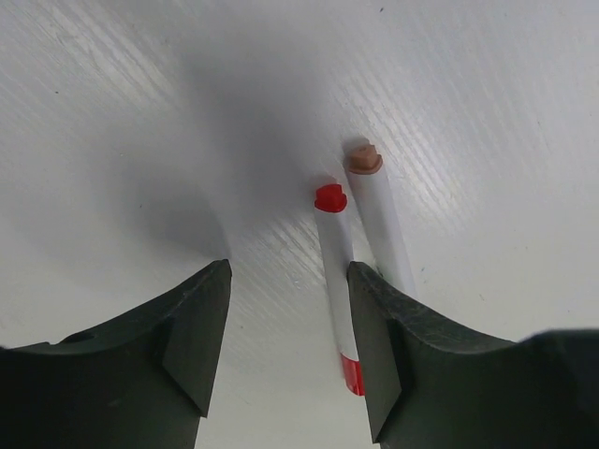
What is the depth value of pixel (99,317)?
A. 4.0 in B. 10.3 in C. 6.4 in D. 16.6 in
C
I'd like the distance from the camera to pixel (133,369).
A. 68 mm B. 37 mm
A
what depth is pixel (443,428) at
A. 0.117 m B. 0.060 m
B
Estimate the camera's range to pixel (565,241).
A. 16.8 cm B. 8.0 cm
A
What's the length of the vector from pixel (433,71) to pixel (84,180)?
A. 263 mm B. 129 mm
B
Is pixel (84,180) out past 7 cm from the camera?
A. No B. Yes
B
